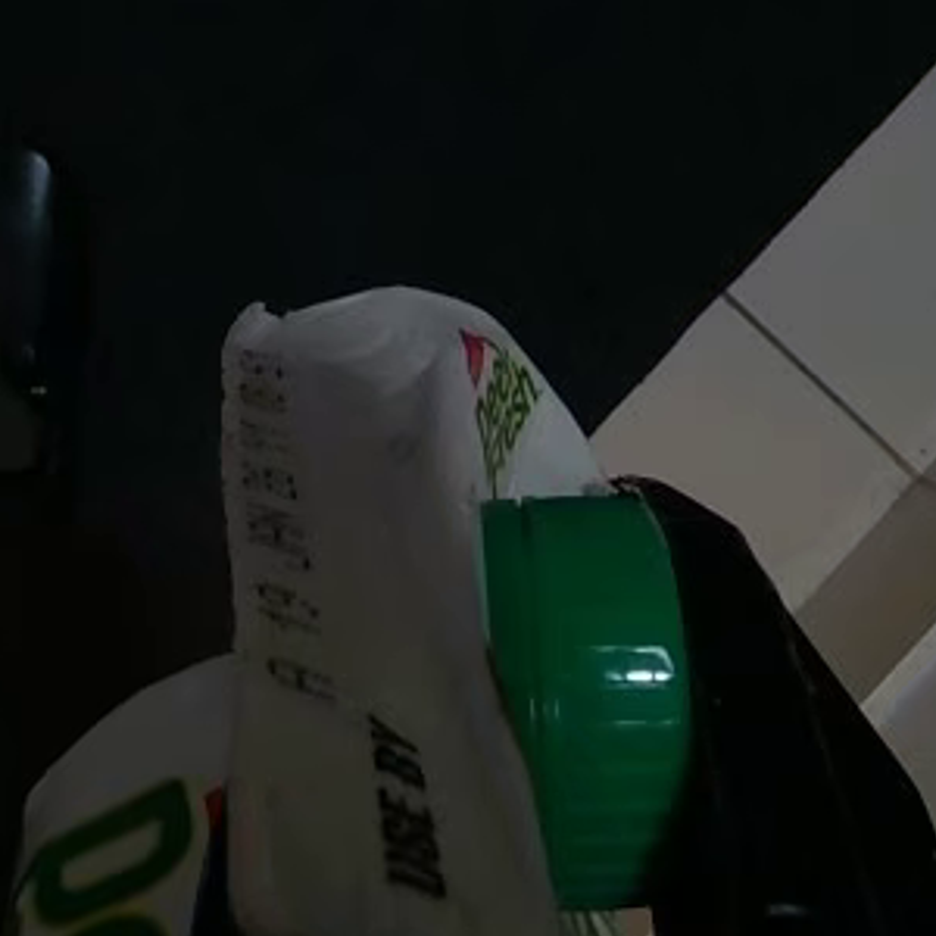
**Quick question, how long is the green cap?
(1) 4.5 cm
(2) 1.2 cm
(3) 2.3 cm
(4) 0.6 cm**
3

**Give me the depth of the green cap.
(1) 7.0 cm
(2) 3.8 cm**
1

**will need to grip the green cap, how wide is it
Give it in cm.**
1.0 cm.

